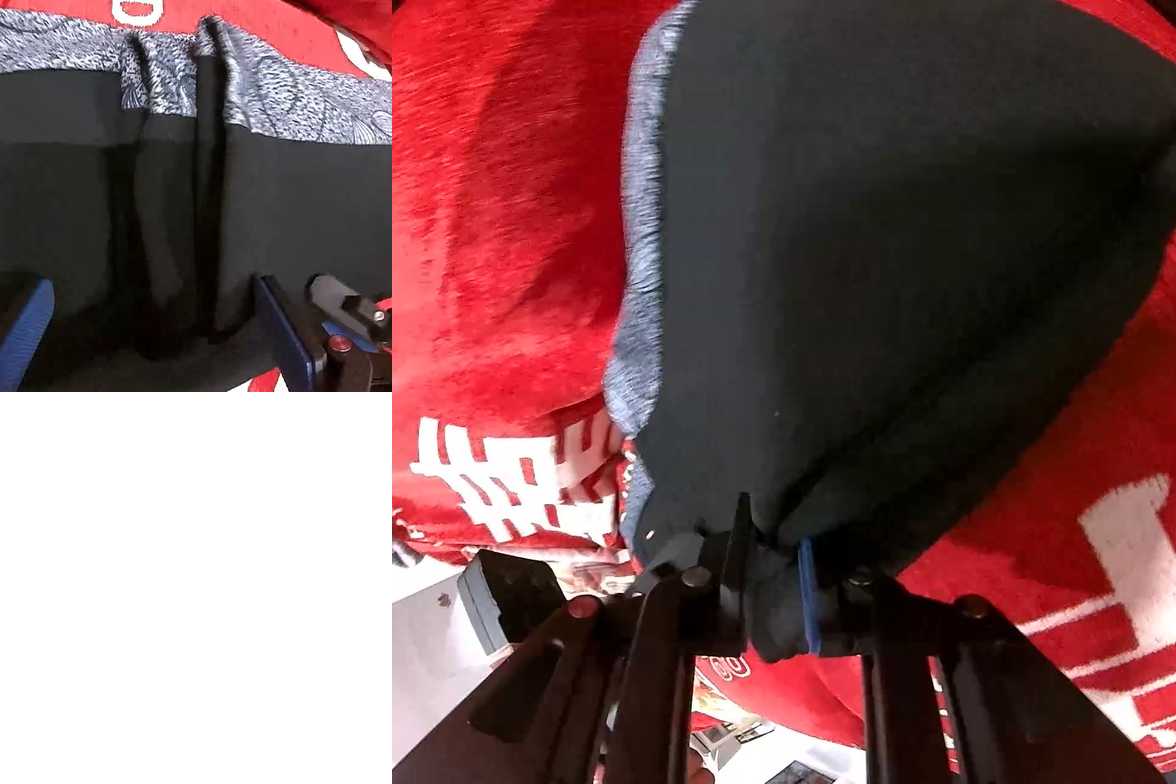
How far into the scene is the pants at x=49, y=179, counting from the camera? 12.1 cm
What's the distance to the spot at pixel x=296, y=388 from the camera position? 7.5 cm
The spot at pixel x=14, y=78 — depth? 11.9 cm
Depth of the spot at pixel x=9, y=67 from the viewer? 11.7 cm
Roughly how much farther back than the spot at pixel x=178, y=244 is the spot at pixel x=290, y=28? 7.1 cm
